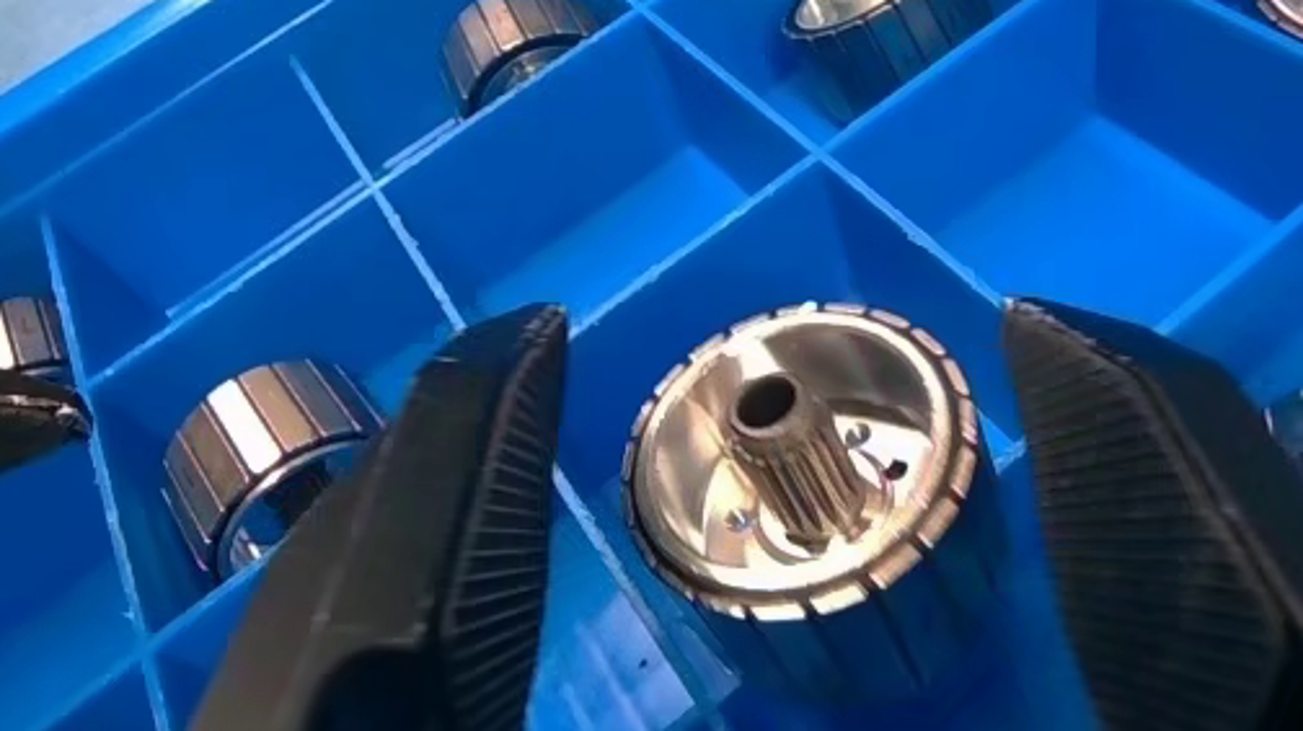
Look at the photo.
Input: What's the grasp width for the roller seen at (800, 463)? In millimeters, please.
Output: 37 mm
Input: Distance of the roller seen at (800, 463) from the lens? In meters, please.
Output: 0.106 m
